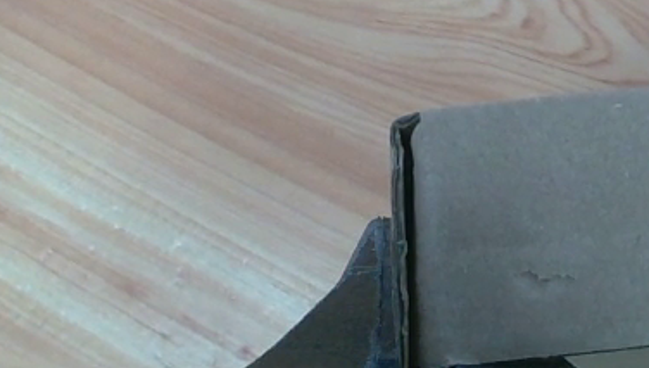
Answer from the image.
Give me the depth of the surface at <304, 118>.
~0.227 m
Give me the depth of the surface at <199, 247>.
~0.222 m
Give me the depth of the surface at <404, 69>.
~0.226 m
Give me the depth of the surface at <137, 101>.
~0.234 m
